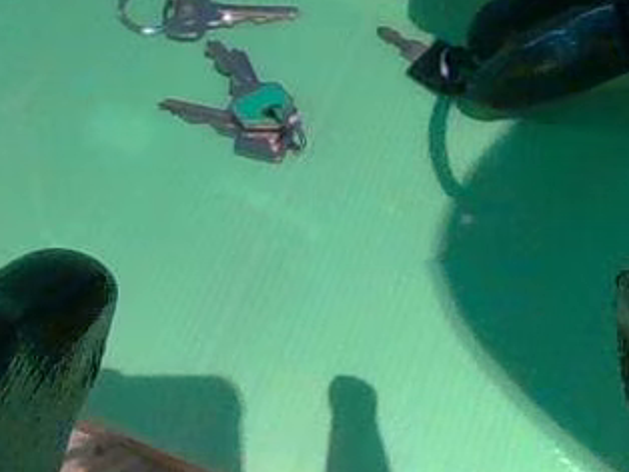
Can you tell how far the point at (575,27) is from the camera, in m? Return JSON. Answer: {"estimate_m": 0.246}
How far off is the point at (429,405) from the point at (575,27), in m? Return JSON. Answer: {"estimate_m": 0.123}
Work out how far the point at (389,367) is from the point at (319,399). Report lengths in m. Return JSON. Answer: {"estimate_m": 0.024}
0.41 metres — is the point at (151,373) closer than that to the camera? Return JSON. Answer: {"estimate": true}
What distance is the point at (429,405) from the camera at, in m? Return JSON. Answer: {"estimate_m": 0.249}
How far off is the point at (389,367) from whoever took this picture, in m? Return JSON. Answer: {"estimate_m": 0.253}
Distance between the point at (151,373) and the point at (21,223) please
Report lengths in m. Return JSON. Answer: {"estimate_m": 0.070}
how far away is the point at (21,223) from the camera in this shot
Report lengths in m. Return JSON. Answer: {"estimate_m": 0.270}
